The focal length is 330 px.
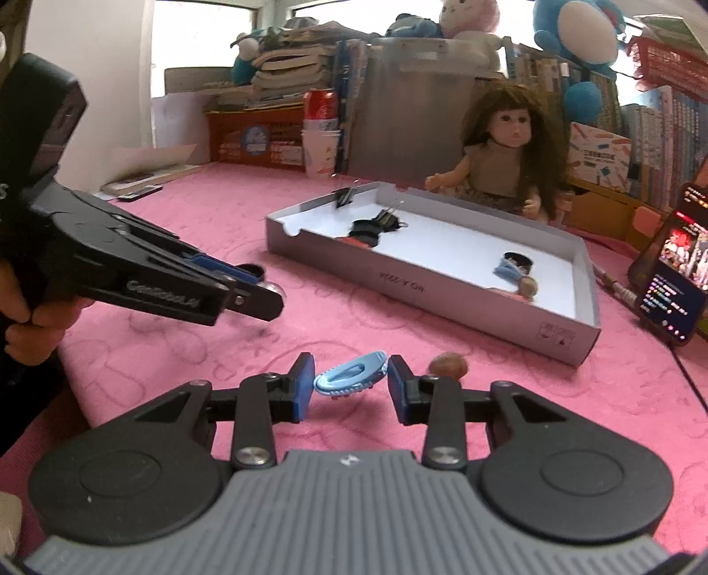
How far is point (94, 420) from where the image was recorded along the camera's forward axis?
13.3cm

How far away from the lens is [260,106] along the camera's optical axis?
665 mm

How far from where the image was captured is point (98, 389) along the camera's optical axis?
0.152 metres

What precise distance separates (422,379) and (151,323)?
0.203 metres

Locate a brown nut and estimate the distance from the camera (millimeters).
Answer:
(449, 365), 176 millimeters

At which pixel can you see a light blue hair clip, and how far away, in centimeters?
[352,378], 14.7 centimeters

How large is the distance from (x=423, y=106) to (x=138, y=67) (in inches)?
26.39

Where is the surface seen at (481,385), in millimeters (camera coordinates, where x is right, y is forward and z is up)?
(79, 180, -61)

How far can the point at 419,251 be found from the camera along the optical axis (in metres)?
0.338

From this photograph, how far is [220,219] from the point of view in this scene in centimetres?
40.2

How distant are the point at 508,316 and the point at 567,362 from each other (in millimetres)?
59

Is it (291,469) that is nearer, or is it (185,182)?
(291,469)

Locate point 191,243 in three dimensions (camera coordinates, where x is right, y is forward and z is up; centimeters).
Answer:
(-17.5, 33.3, 4.3)

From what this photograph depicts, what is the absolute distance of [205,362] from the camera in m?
0.185

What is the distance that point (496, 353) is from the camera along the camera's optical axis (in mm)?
206

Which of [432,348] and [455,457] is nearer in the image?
[455,457]

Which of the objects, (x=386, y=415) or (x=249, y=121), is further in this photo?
(x=249, y=121)

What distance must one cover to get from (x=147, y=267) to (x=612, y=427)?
259mm

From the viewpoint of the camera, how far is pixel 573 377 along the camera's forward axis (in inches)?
7.16
